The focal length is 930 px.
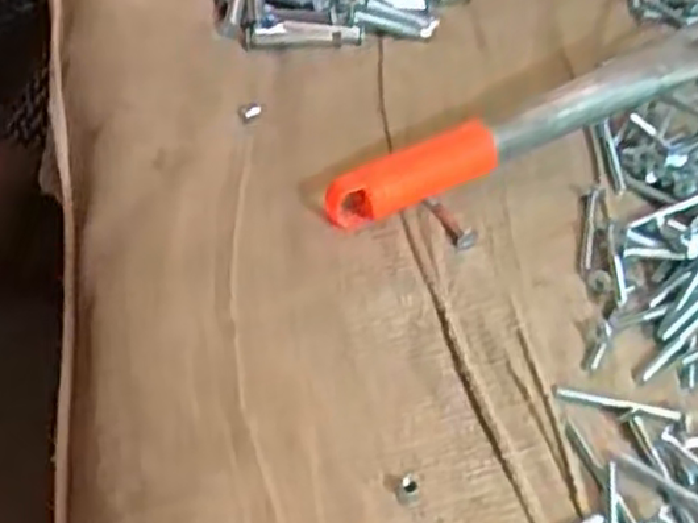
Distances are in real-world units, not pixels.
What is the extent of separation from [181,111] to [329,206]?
0.09 m

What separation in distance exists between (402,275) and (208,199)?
0.10 meters

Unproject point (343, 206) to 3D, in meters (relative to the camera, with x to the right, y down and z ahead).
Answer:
(-0.003, -0.026, 0.445)

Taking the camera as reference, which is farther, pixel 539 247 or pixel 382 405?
pixel 539 247

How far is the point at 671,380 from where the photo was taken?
0.41 m

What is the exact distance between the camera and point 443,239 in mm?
449

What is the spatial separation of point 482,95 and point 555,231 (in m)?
0.11

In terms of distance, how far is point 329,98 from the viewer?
0.51 m

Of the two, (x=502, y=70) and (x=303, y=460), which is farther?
(x=502, y=70)

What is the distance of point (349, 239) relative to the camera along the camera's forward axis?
0.44 m

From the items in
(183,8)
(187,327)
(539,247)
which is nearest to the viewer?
(187,327)

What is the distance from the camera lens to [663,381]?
0.41 m

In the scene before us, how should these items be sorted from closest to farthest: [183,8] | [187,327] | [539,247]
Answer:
[187,327], [539,247], [183,8]

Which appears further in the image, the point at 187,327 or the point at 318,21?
the point at 318,21

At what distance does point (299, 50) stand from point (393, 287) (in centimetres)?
18.7

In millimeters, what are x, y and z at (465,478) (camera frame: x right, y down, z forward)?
(46, 86, 369)

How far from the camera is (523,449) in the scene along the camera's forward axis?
0.38 meters

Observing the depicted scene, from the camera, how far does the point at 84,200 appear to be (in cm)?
47.6

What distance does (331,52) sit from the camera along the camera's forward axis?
54.7cm

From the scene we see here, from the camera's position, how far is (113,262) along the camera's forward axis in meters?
0.45

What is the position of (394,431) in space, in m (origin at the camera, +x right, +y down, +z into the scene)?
(0.019, 0.070, 0.382)

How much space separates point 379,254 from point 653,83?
17.4cm

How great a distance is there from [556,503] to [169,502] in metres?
0.15
